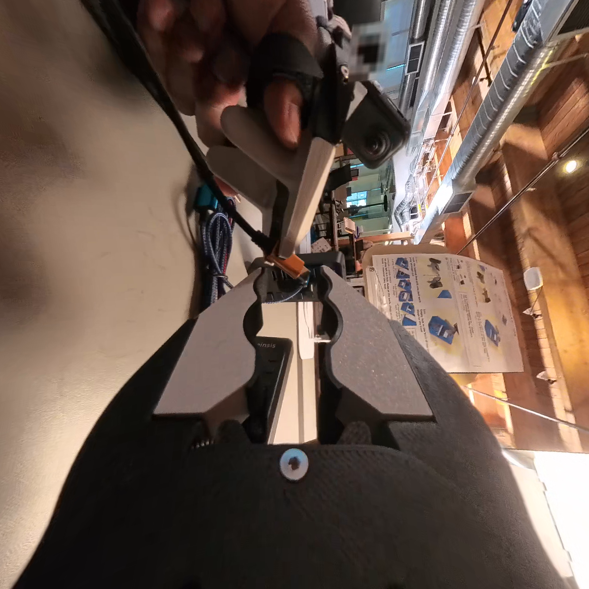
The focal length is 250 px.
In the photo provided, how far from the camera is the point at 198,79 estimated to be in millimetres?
137

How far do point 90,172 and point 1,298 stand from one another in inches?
2.66

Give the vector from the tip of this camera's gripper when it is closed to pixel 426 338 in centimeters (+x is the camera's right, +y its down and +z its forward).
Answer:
(29.9, 11.2, 40.2)

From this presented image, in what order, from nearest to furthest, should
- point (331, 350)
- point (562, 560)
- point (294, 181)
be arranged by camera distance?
point (331, 350) → point (294, 181) → point (562, 560)

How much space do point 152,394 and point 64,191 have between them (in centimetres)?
10.1

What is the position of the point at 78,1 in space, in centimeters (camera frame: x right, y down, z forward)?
(-10.3, -14.0, 11.8)

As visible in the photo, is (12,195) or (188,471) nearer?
(188,471)

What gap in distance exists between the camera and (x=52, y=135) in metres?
0.103

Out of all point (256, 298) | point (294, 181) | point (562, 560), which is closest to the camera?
point (256, 298)

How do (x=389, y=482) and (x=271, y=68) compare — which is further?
(x=271, y=68)

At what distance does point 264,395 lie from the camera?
19.7 centimetres

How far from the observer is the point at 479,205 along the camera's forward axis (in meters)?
4.300

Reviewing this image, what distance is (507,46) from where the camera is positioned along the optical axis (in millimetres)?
3280

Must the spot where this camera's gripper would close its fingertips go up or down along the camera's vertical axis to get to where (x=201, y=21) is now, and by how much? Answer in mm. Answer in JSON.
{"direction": "up", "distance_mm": 123}

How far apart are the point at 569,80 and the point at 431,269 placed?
408.3cm

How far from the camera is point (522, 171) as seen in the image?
3153 mm

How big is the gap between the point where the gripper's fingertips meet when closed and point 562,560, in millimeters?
764

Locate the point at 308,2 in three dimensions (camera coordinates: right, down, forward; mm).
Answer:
(7, -155, 131)

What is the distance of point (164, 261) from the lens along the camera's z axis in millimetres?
159

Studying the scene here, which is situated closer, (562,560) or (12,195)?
(12,195)

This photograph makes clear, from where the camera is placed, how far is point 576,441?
8.420ft

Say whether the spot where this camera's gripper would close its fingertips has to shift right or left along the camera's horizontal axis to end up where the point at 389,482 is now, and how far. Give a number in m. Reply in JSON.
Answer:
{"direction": "right", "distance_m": 0.020}

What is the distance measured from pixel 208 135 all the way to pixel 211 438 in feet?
0.564

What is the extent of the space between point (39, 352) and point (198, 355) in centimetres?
6.7

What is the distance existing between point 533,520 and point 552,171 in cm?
419.7

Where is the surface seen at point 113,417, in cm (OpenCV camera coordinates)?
(-4.5, 3.1, 6.2)

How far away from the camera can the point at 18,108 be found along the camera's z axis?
0.305 ft
